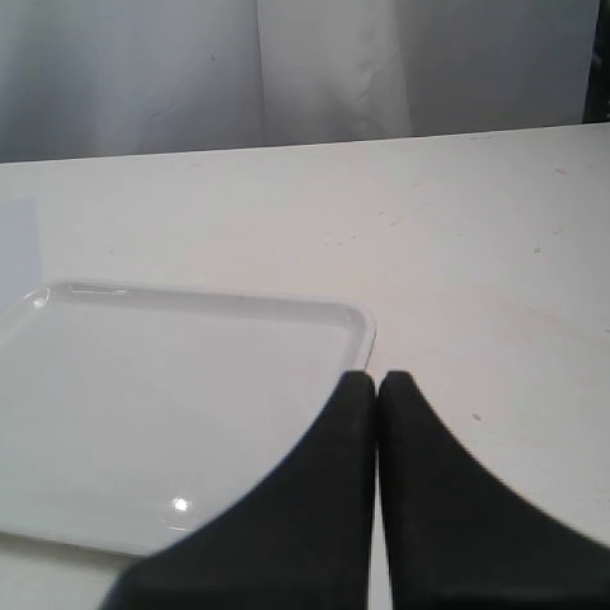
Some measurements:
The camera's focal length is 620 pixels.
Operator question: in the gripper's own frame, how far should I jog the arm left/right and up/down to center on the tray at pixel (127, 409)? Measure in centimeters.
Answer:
left 13.9; down 12.7
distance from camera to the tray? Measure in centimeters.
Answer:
36.8
